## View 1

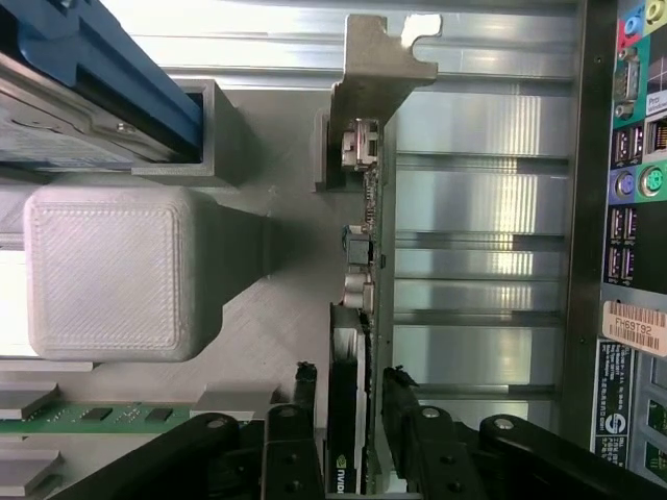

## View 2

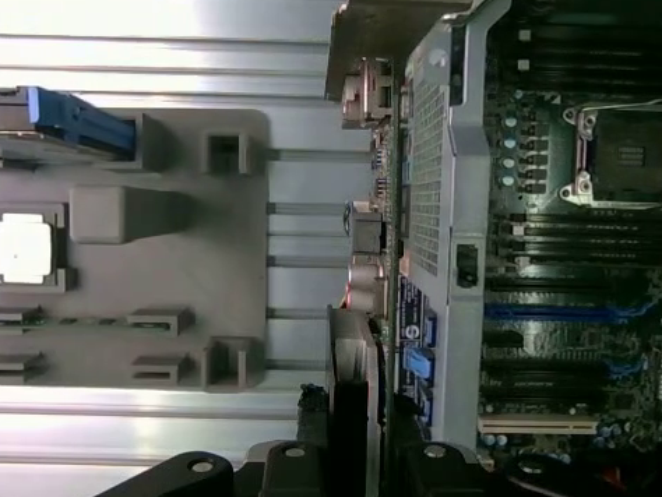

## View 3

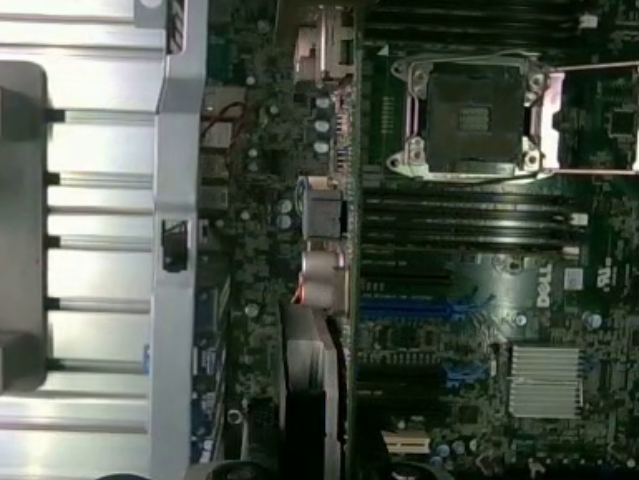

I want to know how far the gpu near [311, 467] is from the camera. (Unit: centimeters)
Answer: 13.0
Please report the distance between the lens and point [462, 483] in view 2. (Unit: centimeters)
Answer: 9.5
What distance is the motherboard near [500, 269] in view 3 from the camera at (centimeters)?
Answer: 40.7
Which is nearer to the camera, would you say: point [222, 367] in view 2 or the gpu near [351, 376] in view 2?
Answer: gpu near [351, 376] in view 2
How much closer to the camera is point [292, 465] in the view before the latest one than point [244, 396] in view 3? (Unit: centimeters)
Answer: 30.3
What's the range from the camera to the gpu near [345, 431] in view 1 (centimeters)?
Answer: 13.1
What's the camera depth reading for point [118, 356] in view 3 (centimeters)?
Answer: 41.5
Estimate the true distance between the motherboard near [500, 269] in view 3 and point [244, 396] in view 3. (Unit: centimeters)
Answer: 17.5
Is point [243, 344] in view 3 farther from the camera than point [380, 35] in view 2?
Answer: yes
